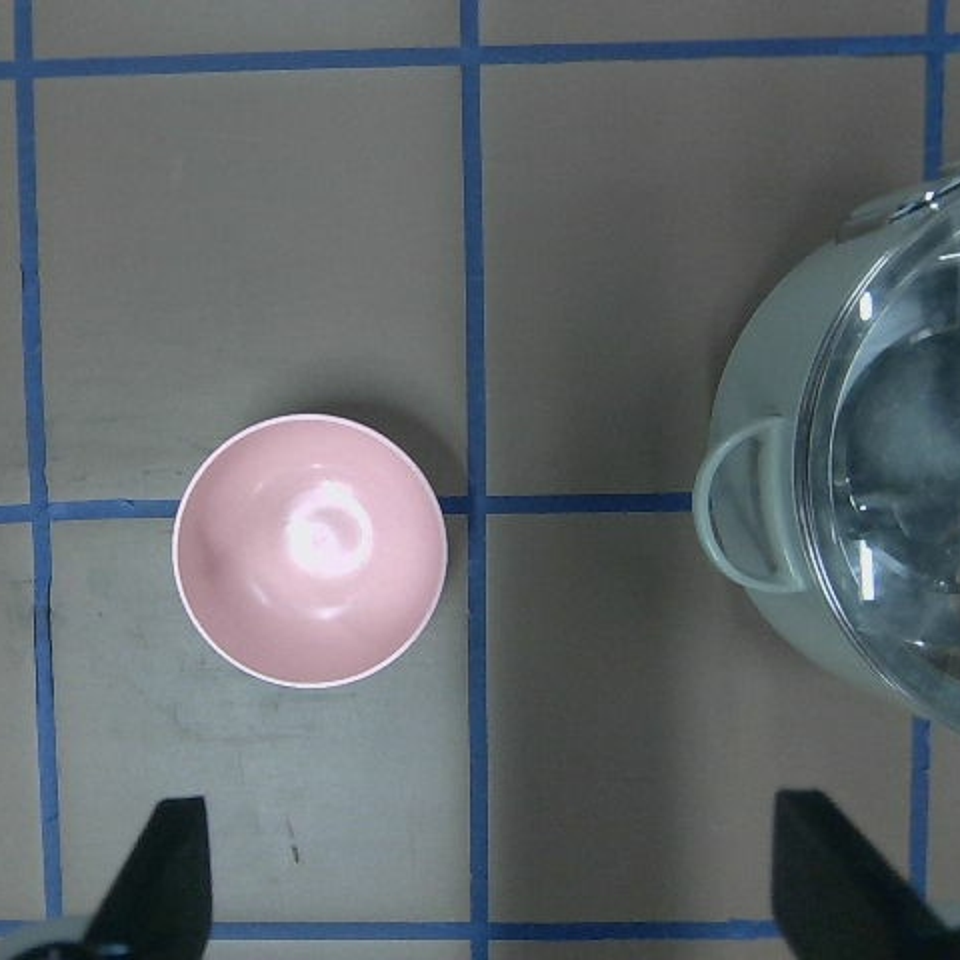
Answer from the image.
Turned upside down by a half turn, would the image show the lid in its right half?
no
Which side should I shove the lid from, left or right, so it slides out of the frame across the more distant side edge?
right
